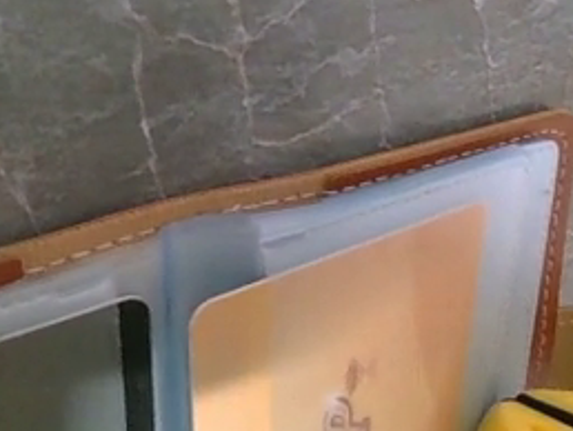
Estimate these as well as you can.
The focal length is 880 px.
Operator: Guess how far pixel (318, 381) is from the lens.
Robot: About 11.8 cm
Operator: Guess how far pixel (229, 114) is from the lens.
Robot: About 11.0 cm
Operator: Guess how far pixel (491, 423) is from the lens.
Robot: About 14.6 cm
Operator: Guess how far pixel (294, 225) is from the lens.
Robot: About 11.0 cm
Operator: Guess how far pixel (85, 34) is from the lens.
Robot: About 9.5 cm
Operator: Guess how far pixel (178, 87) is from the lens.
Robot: About 10.4 cm
